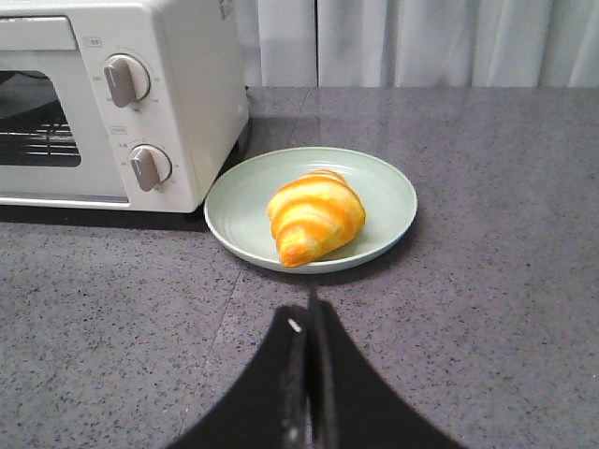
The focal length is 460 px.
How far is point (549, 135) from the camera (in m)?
0.561
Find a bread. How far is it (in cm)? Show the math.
Position in the image: (316, 214)
Edge pixels: (272, 236), (355, 193)
Span in the image = √((355 - 272)² + (236 - 193)²) = 93 px
Physical span ≈ 7.6 cm
Distance = focal length · physical span / span in the image = 460 · 7.6 / 93 = 37.6 cm
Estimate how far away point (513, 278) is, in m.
0.367
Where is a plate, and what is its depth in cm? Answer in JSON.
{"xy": [238, 198], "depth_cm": 46.0}
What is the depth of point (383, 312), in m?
0.344
